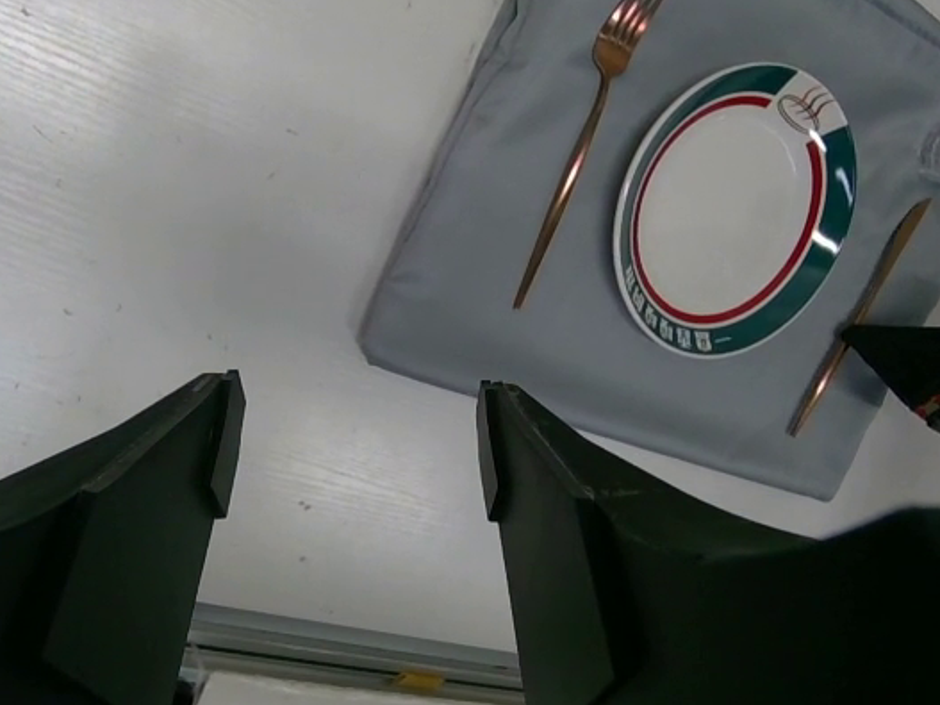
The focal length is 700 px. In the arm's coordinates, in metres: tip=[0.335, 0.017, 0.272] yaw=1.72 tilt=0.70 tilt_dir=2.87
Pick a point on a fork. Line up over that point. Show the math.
Fork: at (584, 140)
Where the gripper would land: (220, 229)
Gap right in the picture ≈ 0.224 m
Gap up in the picture ≈ 0.049 m
Picture right, in the arm's axes = (cos(yaw), sin(yaw)) = (cos(1.72), sin(1.72)) = (-0.149, 0.989)
Picture up, in the arm's axes = (-sin(yaw), cos(yaw)) = (-0.989, -0.149)
Move = gap right × picture right + gap up × picture up = 0.224 × (-0.149, 0.989) + 0.049 × (-0.989, -0.149) = (-0.082, 0.214) m
Goal = tip + move = (0.335, 0.017) + (-0.082, 0.214) = (0.253, 0.231) m
Distance to move = √((-0.082)² + 0.214²) = 0.229 m
Lined up to begin with (within 0.02 m)? 0.229 ≥ 0.02, so no
